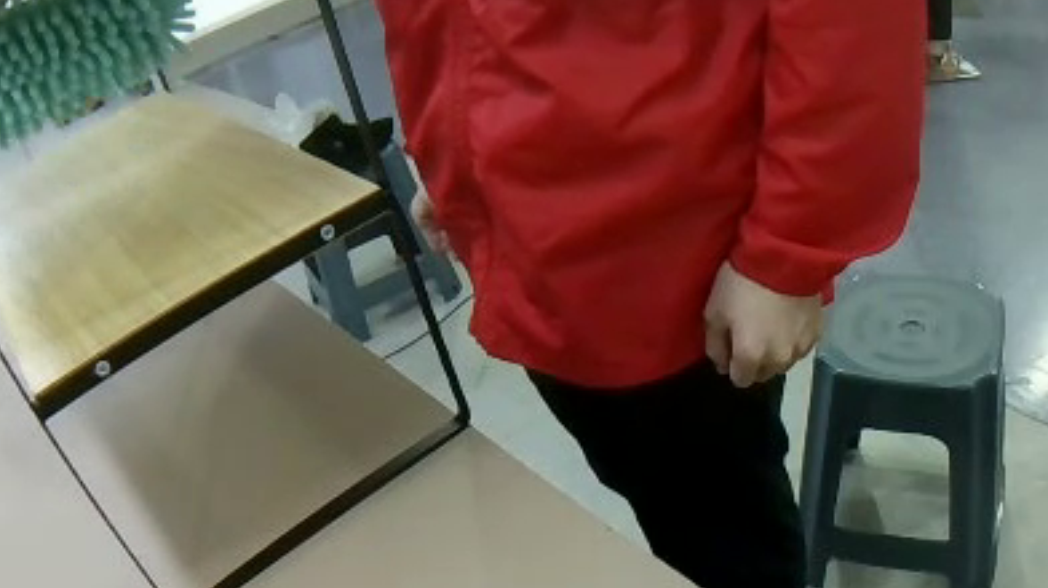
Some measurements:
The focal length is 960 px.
Find the true width of the dark stool.
A: 27.7 centimeters B: 18.6 centimeters
Answer: A
When you look at this photo, can you tell me which of the two, the dark stool or the shelf, is positioned farther away from the camera that took it?
A: the dark stool B: the shelf
Answer: A
What distance is there between the dark stool at (x=912, y=356) and the shelf at (x=132, y=209)?
A: 101.4 centimeters B: 156.9 centimeters
Answer: A
Longest visible extent of the dark stool?
A: 44.1 centimeters B: 20.3 centimeters C: 96.1 centimeters
Answer: A
